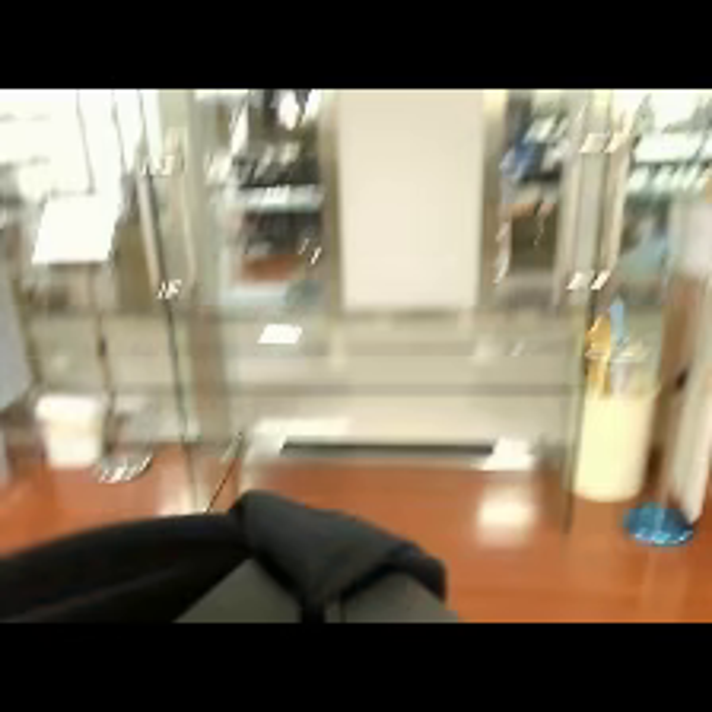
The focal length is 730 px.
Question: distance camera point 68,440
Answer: Around 6.8 feet.

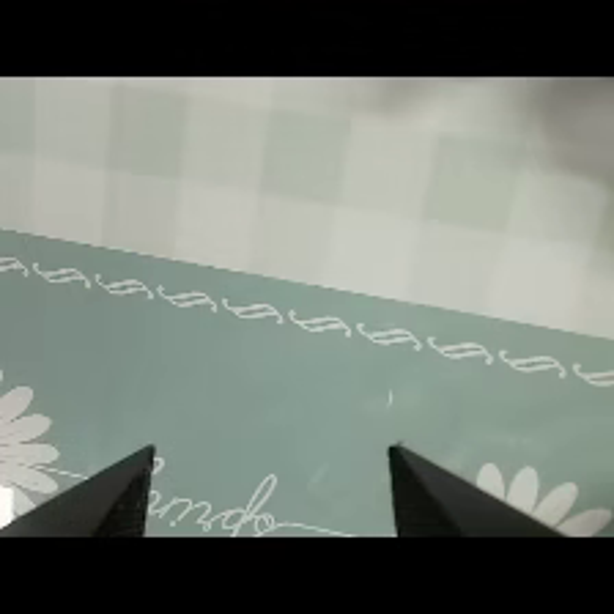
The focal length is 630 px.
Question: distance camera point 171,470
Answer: Around 1.2 feet.

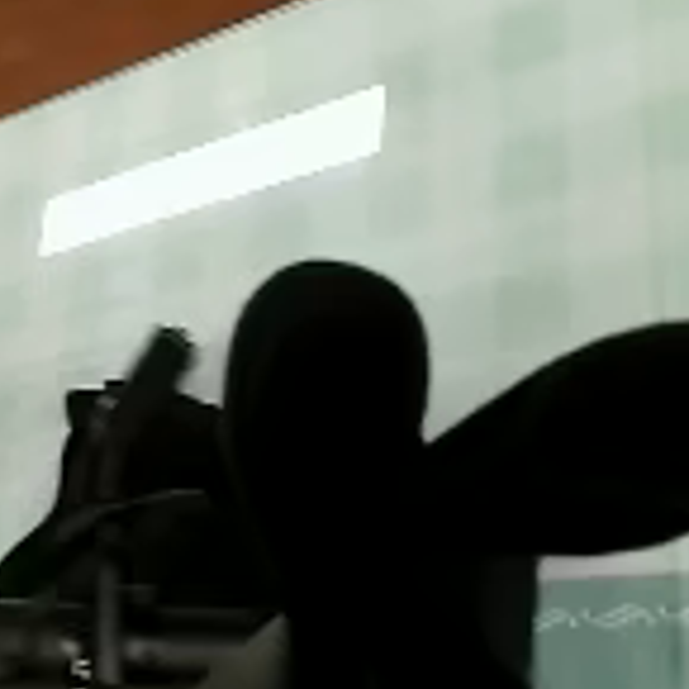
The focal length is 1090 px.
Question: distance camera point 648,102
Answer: Around 1.8 feet.

